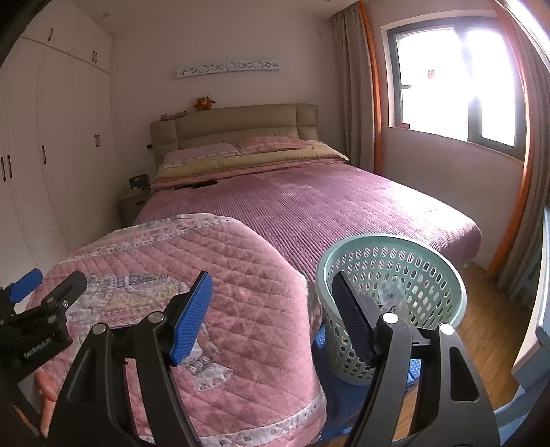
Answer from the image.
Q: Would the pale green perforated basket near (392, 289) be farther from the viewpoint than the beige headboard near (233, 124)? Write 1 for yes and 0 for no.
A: 0
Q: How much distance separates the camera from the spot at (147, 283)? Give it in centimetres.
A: around 29.2 centimetres
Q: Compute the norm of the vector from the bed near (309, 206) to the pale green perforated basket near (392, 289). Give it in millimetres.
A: around 672 millimetres
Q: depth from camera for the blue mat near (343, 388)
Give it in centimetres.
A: around 34.2 centimetres
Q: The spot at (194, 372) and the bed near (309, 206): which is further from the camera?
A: the bed near (309, 206)
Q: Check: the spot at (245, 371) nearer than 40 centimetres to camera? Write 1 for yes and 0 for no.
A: 1
